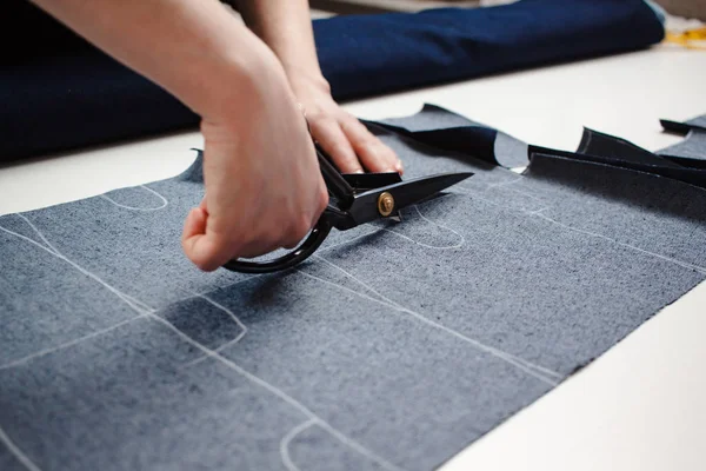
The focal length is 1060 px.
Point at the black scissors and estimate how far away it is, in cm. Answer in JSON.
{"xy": [353, 207], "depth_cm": 96.0}
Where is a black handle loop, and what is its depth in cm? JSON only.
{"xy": [288, 257], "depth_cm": 90.7}
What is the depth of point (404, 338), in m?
0.813
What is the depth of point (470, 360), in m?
0.792
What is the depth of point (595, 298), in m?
0.885
